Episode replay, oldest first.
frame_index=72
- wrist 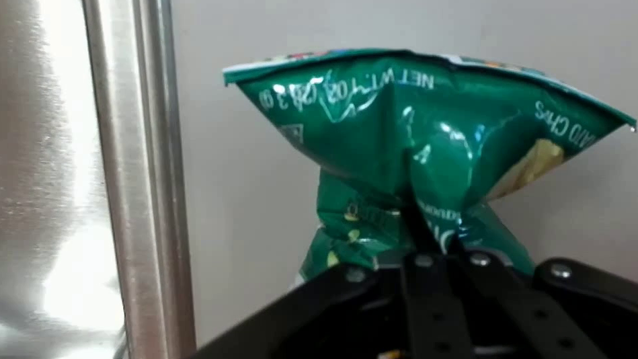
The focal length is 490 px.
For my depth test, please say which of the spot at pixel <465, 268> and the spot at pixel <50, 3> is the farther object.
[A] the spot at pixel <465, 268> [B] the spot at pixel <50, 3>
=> [B]
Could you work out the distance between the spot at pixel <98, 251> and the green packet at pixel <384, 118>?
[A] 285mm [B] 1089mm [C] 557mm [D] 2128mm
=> [A]
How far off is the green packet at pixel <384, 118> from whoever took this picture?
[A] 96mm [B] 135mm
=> [B]
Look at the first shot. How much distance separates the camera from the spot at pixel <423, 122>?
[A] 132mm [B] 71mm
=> [A]
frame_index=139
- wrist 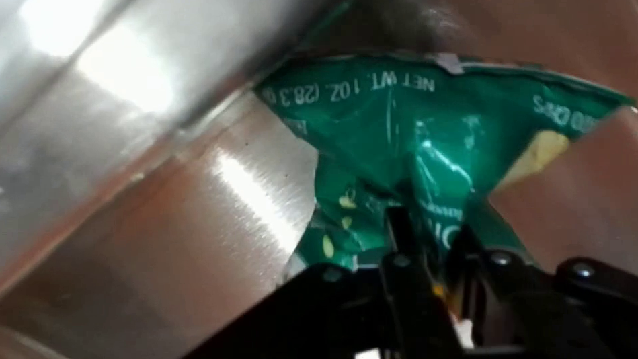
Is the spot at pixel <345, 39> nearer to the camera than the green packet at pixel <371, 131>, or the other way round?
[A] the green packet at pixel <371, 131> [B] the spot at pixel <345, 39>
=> [A]
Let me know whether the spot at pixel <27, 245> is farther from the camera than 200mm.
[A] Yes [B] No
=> [B]
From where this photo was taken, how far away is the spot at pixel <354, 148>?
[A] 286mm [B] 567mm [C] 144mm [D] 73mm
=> [C]
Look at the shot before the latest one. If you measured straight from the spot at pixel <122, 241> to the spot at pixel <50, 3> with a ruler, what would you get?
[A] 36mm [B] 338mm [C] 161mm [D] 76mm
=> [C]
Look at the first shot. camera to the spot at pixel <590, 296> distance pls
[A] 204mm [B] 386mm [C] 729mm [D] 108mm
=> [D]
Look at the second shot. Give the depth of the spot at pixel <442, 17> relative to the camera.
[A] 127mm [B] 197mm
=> [B]
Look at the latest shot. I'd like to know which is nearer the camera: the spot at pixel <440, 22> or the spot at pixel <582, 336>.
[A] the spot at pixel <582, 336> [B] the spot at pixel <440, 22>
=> [A]
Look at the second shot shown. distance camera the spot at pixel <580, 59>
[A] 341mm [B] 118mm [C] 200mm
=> [C]
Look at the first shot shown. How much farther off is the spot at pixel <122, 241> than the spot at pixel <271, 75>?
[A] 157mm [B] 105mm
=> [B]
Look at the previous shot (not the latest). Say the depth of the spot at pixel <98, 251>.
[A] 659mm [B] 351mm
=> [B]
